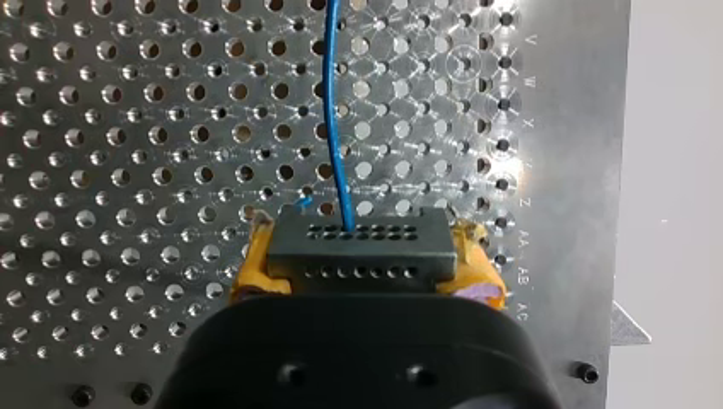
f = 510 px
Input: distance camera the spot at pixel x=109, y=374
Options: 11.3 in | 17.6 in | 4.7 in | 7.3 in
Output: 11.3 in
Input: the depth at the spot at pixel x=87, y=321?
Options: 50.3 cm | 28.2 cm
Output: 28.2 cm
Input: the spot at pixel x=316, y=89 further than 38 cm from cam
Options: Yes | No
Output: No
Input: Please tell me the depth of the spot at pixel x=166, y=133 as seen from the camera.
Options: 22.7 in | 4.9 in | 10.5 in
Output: 10.5 in
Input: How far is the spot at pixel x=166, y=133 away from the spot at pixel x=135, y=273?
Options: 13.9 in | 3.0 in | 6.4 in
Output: 3.0 in
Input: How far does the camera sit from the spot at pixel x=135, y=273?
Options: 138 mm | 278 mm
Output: 278 mm
